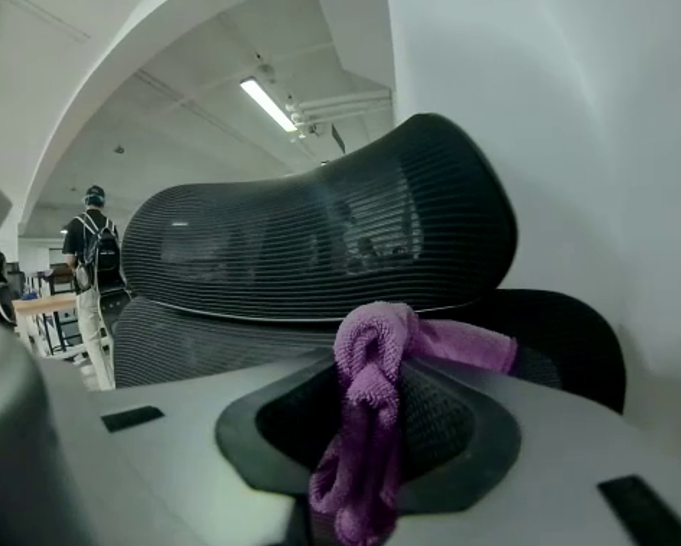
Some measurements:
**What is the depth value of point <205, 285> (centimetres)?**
Roughly 20.6 cm.

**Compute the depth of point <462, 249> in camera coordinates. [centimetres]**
Roughly 10.5 cm.

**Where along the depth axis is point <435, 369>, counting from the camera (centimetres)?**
Roughly 8.1 cm.

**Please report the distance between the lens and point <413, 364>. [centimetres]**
Roughly 8.7 cm.

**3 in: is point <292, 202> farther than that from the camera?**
Yep.

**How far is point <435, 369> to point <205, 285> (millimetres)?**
Roughly 214 mm.

